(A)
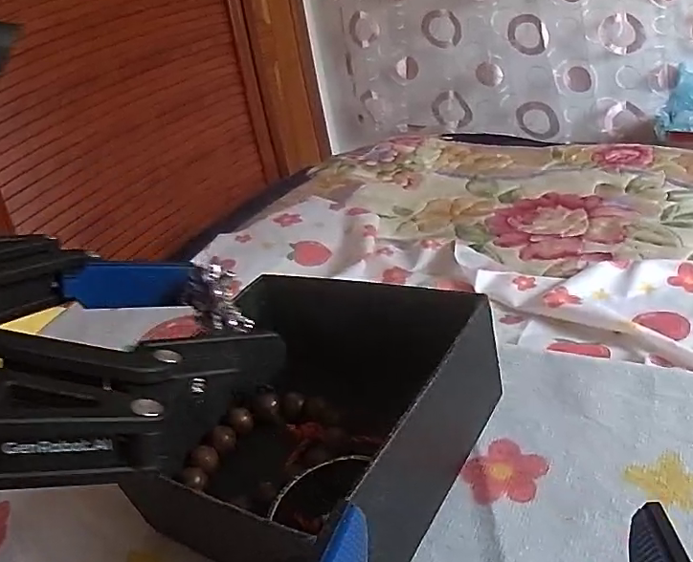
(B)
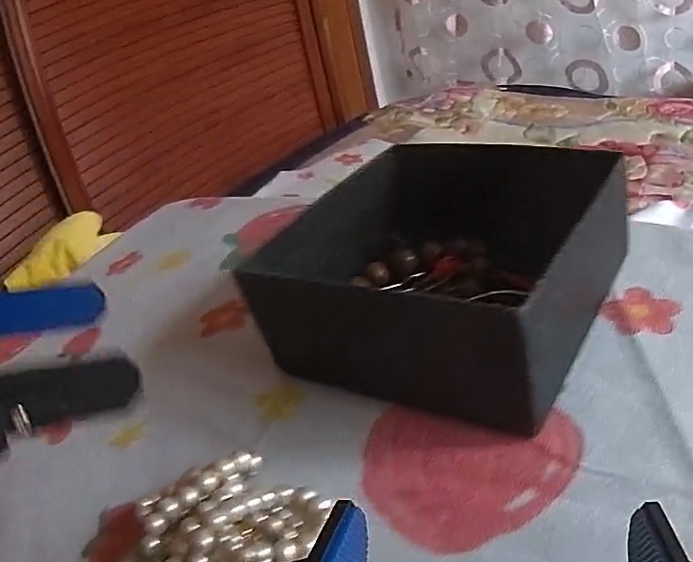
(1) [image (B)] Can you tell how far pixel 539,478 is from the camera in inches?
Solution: The camera is 7.0 inches from pixel 539,478.
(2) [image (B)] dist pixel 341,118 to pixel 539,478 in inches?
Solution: Straight line: 55.3 inches.
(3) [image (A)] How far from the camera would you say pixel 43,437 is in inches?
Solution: Depth: 5.5 inches.
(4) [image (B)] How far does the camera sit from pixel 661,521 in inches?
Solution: Estimated at 3.6 inches.
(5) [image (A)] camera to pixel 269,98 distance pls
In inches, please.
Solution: Its depth is about 55.8 inches.
